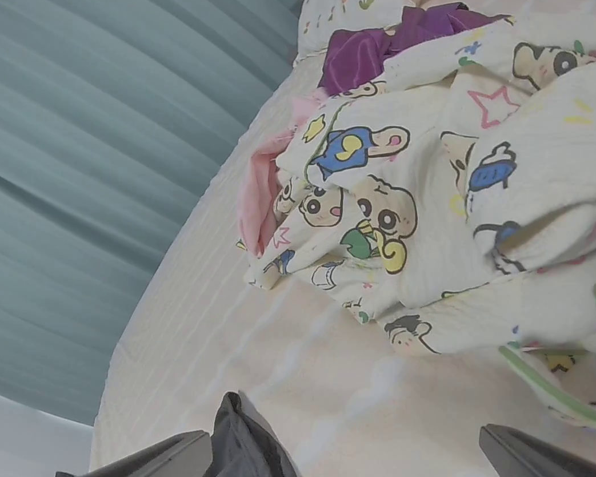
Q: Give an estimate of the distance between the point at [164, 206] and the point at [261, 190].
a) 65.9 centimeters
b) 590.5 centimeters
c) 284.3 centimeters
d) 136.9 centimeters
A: d
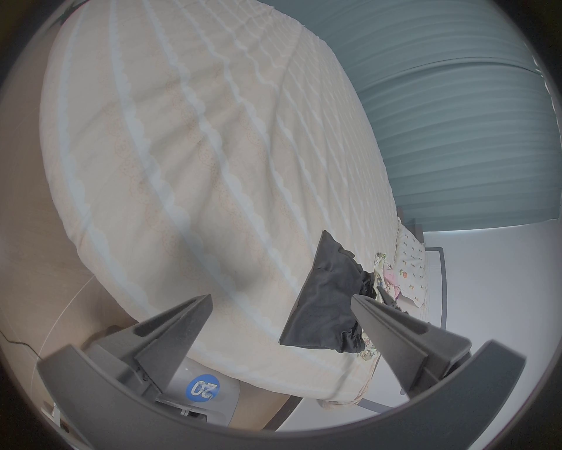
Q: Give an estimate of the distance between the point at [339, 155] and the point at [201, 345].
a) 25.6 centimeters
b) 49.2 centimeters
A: b
